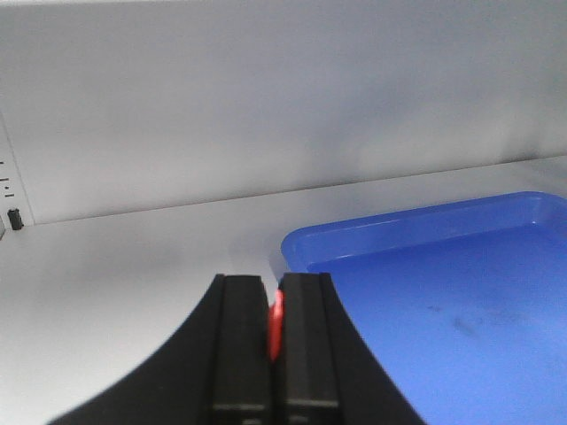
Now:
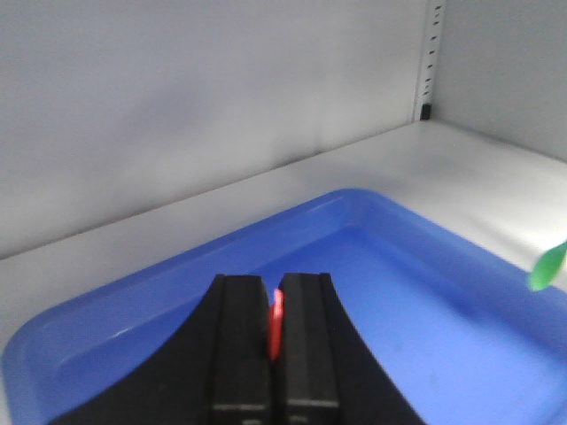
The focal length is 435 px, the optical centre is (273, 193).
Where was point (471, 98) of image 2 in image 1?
out of view
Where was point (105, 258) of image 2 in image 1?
[325, 209]
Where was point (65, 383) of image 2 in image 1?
hidden
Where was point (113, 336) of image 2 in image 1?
[341, 257]
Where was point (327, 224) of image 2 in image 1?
[512, 218]
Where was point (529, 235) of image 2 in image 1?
out of view
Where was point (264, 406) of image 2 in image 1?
on the gripper
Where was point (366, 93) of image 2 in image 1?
[560, 115]
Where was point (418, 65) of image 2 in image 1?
out of view
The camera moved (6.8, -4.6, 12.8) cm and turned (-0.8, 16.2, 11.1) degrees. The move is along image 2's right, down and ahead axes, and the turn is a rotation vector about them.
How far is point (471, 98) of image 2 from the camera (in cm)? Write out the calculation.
In image 1: out of view, so can't triangulate
Estimated depth ≈ 60.7 cm
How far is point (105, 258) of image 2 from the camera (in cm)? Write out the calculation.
In image 1: (325, 209)
Lens distortion: small
Corrected for the turn = (325, 209) rotated by (0.8, -16.2, -11.1) degrees = (203, 205)
Shift in x = 203 - 105 = 98 px
Pixels from centre = 203 - 273 = -70 px
Depth = (focal length × move right - pixels from centre × move ahead) / shift = (435 × 6.8 - (-70) × 12.8) / 98 = (2958 - (-896)) / 98 = 3854 / 98 = 39.3 cm
